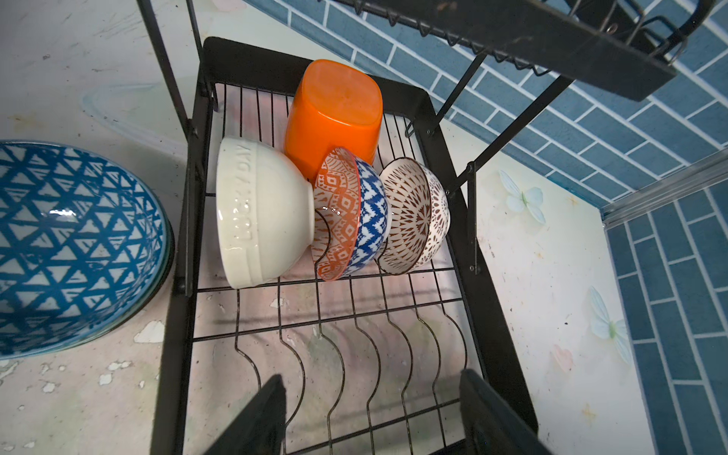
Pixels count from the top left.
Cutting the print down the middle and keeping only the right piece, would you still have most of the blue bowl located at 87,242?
No.
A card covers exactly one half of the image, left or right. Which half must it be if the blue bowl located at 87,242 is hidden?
Left.
